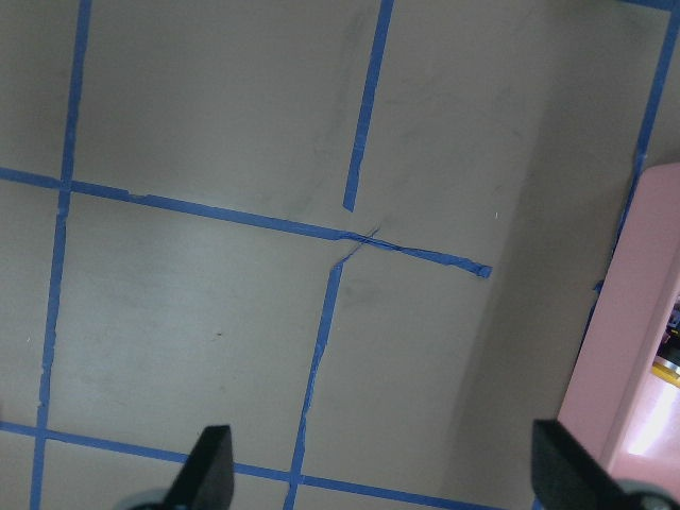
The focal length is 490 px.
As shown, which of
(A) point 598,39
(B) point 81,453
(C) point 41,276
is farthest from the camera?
(B) point 81,453

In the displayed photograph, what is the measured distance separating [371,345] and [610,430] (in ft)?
0.651

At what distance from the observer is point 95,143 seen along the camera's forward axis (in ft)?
1.371

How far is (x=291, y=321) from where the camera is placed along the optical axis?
0.444 metres

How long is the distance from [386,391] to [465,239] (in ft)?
0.514

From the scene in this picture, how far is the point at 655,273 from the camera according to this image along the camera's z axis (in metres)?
0.366

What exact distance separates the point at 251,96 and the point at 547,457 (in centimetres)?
36.1

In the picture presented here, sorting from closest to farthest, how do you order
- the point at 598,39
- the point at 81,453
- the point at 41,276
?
the point at 598,39
the point at 41,276
the point at 81,453

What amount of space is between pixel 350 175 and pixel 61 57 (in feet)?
0.847

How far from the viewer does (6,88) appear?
1.346ft

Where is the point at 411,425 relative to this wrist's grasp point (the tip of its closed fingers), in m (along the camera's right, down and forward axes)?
(0.054, 0.100, 0.300)

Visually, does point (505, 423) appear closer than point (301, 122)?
No

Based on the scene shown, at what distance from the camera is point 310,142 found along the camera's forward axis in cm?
41.8

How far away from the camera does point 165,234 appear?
1.413ft

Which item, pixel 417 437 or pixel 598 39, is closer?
pixel 598 39

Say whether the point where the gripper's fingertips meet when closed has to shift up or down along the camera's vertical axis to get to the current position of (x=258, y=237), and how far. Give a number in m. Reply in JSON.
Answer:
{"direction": "up", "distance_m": 0.075}

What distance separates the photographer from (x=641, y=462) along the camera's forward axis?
46.6 cm

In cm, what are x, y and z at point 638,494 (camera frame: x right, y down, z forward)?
(6.4, 5.1, 10.6)

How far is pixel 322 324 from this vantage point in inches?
17.50

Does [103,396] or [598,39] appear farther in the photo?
[103,396]

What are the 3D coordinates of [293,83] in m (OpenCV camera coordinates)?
(-0.040, -0.144, 0.410)

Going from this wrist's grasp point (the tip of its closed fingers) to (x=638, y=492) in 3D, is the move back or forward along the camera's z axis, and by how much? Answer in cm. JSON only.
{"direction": "back", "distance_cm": 5.4}

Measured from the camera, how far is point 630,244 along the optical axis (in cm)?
41.0

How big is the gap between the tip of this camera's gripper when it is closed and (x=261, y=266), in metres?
0.291

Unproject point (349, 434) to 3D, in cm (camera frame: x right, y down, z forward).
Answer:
(0.7, 16.6, 46.2)

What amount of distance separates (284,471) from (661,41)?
0.501 meters

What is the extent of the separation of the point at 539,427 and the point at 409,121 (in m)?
0.319
